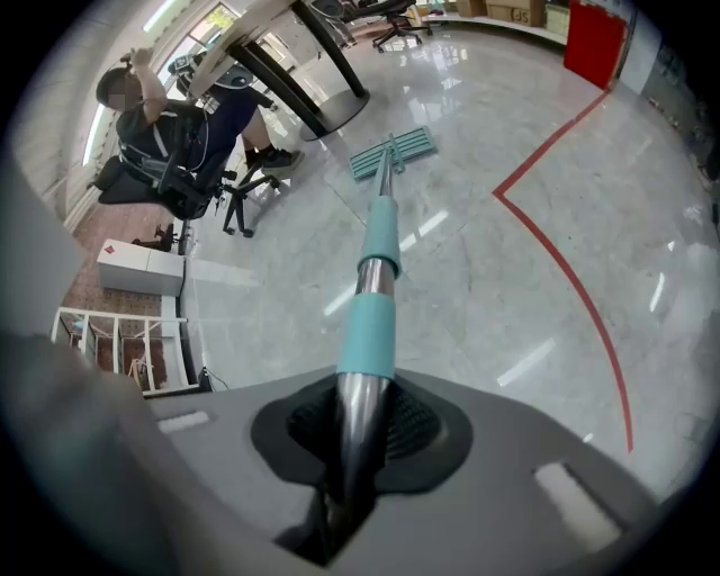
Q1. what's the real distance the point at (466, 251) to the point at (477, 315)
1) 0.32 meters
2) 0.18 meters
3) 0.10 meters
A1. 2

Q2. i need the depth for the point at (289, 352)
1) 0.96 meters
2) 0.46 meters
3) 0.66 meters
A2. 3

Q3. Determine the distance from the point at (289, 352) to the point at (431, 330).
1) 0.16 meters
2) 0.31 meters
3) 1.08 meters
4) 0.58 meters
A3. 4

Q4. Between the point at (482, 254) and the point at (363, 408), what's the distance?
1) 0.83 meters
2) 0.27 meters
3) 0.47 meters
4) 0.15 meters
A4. 3

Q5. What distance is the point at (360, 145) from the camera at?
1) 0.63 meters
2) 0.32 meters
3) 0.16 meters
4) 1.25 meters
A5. 1

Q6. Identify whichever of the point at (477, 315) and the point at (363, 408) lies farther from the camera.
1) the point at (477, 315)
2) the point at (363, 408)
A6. 1

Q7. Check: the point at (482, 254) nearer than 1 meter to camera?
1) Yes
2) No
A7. 1

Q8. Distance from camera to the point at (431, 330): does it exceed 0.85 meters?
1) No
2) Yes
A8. 1

